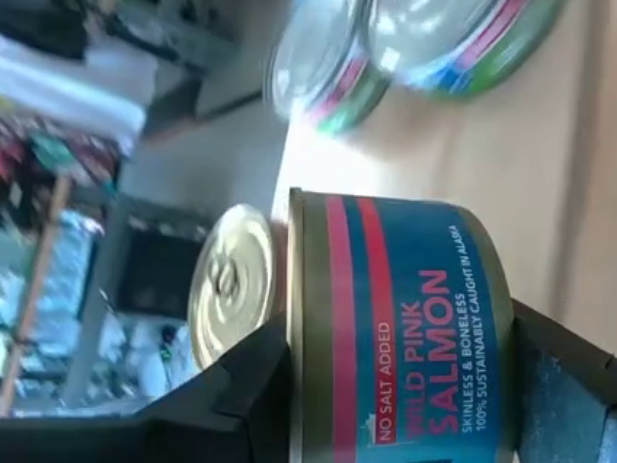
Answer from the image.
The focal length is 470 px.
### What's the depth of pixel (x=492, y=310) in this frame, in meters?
Approximately 0.084 meters.

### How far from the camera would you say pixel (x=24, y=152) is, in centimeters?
It's about 274.2 centimeters away.

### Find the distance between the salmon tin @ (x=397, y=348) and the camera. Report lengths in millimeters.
The salmon tin @ (x=397, y=348) sits about 78 millimeters away.

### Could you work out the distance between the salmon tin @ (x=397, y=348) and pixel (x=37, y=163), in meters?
The distance is about 3.085 meters.

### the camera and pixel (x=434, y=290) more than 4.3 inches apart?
No

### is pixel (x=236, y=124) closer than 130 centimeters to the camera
No

